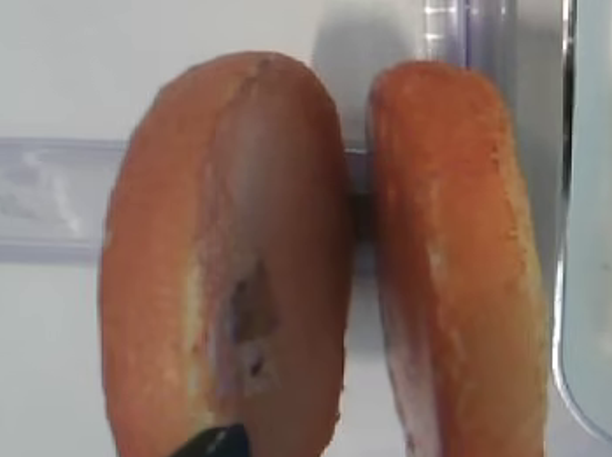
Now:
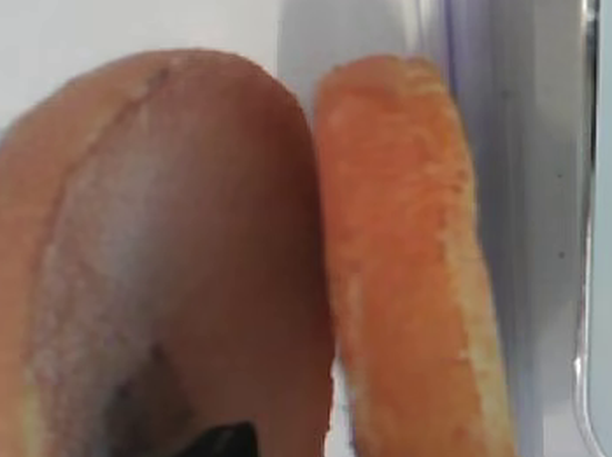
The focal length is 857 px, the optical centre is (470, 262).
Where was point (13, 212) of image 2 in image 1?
[180, 141]
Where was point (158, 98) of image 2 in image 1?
[262, 80]
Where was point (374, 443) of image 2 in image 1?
[450, 294]
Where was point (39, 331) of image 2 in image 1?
[201, 224]
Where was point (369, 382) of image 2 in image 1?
[448, 250]
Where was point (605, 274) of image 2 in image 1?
[569, 258]
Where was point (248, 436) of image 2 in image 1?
on the gripper
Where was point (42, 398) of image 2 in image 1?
[201, 273]
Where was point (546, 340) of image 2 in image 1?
hidden
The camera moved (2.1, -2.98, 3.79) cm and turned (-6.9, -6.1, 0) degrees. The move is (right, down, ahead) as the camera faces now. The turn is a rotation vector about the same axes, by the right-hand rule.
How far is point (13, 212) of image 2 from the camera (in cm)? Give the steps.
In image 1: (180, 141)
Lens distortion: small
With the camera's turn undone = (180, 141) rotated by (6.9, 6.1, 0) degrees = (273, 39)
Shift in x = 273 - 13 = 260 px
Pixels from centre = 273 - 470 = -197 px
Depth = (focal length * move right - pixels from centre * move ahead) / shift = (857 * 2.1 - (-197) * 3.79) / 260 = (1799.7 - (-746.63)) / 260 = 2546.33 / 260 = 9.8 cm
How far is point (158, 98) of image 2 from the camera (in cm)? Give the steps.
In image 1: (262, 80)
Lens distortion: small
With the camera's turn undone = (262, 80) rotated by (6.9, 6.1, 0) degrees = (351, -26)
Shift in x = 351 - 158 = 193 px
Pixels from centre = 351 - 470 = -119 px
Depth = (focal length * move right - pixels from centre * move ahead) / shift = (857 * 2.1 - (-119) * 3.79) / 193 = (1799.7 - (-451.01)) / 193 = 2250.71 / 193 = 11.7 cm
